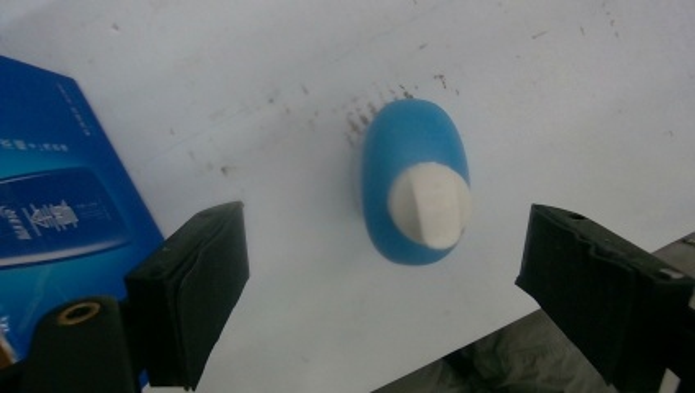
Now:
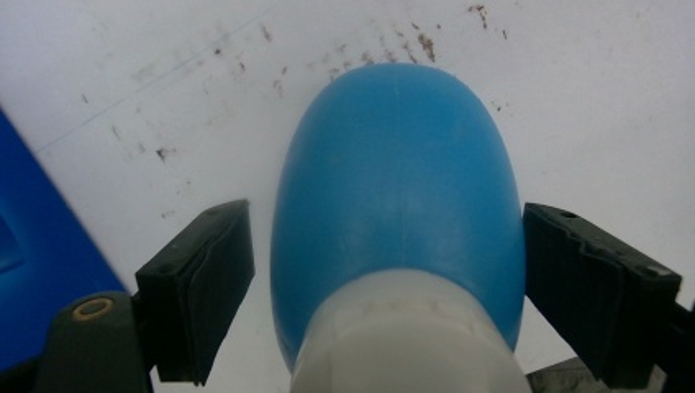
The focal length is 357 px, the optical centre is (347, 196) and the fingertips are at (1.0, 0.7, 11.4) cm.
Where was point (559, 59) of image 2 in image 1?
[492, 108]
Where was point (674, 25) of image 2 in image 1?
[555, 88]
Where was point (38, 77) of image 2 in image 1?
[139, 117]
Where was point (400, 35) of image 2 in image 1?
[392, 92]
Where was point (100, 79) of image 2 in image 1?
[185, 118]
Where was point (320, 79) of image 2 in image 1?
[340, 118]
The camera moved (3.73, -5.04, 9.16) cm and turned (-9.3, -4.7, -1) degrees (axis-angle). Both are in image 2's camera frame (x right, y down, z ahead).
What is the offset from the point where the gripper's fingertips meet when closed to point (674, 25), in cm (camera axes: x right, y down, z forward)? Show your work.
In image 1: (555, 88)
Lens distortion: small
Without the rotation = (555, 88) rotated by (9.3, 4.7, 1) degrees = (615, 17)
Shift in x = 615 − 674 = -59 px
Pixels from centre = 615 − 347 = 268 px
Depth = (focal length × move right − pixels from centre × move ahead) ÷ shift = (357 × 3.73 − 268 × 9.16) ÷ (-59) = (1331.61 − 2454.88) ÷ (-59) = -1123.27 ÷ (-59) = 19.0 cm
Right of the camera = (x − centre x) × depth ÷ focal length = (674 − 347) × 19.0 ÷ 357 = 17.4 cm
Down from the camera = (y − centre y) × depth ÷ focal length = (25 − 196) × 19.0 ÷ 357 = -9.1 cm
From the fingertips = (right, down, depth) − fingertips = (17.4, -9.1, 19.0) − (1.0, 0.7, 11.4) = (16.4, -9.8, 7.6) cm
Between the fingers? no
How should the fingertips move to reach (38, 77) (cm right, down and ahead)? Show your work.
In image 1: (139, 117)
Lens distortion: small
Without the rotation = (139, 117) rotated by (9.3, 4.7, 1) degrees = (169, 55)
Shift in x = 169 − 38 = 131 px
Pixels from centre = 169 − 347 = -178 px
Depth = (focal length × move right − pixels from centre × move ahead) ÷ shift = (357 × 3.73 − (-178) × 9.16) ÷ 131 = (1331.61 − (-1630.48)) ÷ 131 = 2962.09 ÷ 131 = 22.6 cm
Right of the camera ≈ -19.8 cm
Down from the camera ≈ -7.6 cm
From the fingertips = (right, down, depth) − fingertips = (-19.8, -7.6, 22.6) − (1.0, 0.7, 11.4) = (-20.8, -8.3, 11.2) cm
Between the fingers? no
